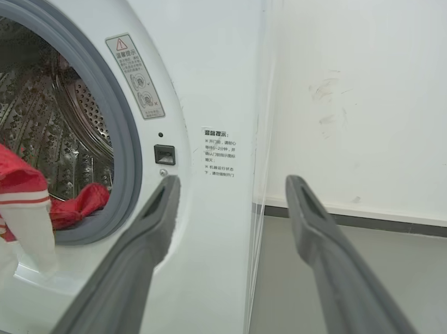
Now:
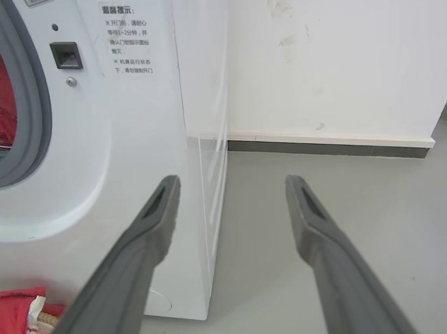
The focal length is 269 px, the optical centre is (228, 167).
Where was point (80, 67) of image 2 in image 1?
[173, 163]
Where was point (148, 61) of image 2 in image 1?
[232, 169]
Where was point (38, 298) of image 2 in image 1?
out of view
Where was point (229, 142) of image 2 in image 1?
[266, 207]
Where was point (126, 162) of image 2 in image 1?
[196, 240]
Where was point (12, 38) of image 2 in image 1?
[125, 139]
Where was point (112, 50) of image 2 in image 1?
[206, 159]
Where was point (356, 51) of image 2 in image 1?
[392, 133]
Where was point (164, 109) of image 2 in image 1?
[237, 203]
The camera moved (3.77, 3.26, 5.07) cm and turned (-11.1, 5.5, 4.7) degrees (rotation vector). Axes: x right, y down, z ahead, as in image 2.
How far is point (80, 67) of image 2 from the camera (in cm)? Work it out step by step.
Match in image 1: (173, 163)
Lens distortion: small
Corrected for the turn = (173, 163) rotated by (11.1, -5.5, -4.7) degrees = (142, 115)
Disparity in x = 142 - 80 = 62 px
Pixels from centre = 142 - 228 = -86 px
Depth = (focal length · move right - pixels from centre · move ahead) / disparity = (269 · 3.77 - (-86) · 5.07) / 62 = (1014.13 - (-436.02)) / 62 = 1450.15 / 62 = 23.4 cm
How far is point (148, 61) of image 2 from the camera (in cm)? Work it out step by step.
Match in image 1: (232, 169)
Lens distortion: small
Corrected for the turn = (232, 169) rotated by (11.1, -5.5, -4.7) degrees = (204, 117)
Disparity in x = 204 - 148 = 56 px
Pixels from centre = 204 - 228 = -24 px
Depth = (focal length · move right - pixels from centre · move ahead) / disparity = (269 · 3.77 - (-24) · 5.07) / 56 = (1014.13 - (-121.68)) / 56 = 1135.81 / 56 = 20.3 cm
